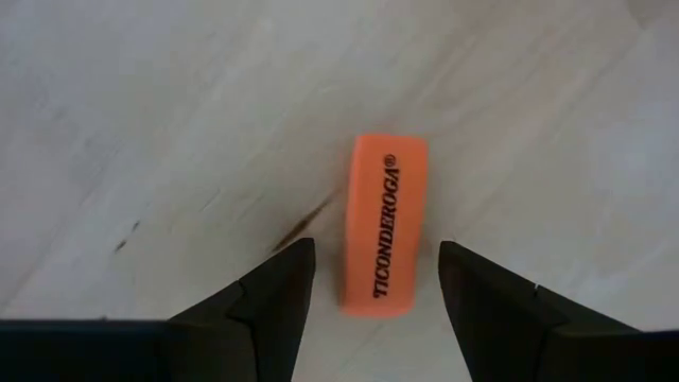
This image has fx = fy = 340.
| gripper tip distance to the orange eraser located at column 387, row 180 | 3 centimeters. |
